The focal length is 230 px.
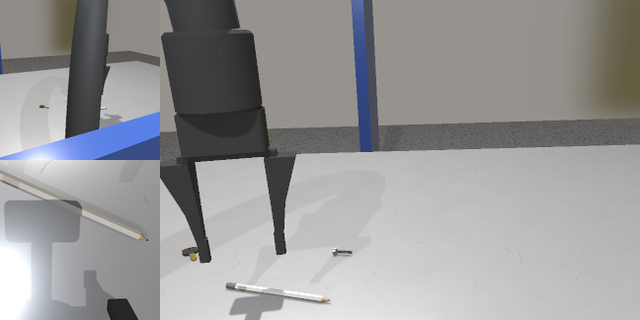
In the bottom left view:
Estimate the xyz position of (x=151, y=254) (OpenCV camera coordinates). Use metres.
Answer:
(0.056, 0.011, 0.189)

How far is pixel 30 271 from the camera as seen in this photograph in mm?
178

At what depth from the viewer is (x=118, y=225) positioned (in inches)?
6.60

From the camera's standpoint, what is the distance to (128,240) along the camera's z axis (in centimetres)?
18.1

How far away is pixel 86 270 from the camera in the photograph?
0.185 meters

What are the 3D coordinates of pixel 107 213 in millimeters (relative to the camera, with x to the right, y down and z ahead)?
(20, -20, 170)

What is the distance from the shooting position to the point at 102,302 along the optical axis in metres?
0.199

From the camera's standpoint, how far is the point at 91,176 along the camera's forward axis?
158 millimetres

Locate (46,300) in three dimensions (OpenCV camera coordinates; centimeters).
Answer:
(-2.8, 5.0, 19.0)

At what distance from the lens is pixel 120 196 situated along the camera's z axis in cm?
16.6

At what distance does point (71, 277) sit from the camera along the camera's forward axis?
7.30 inches

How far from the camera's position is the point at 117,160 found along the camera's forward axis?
0.513 feet
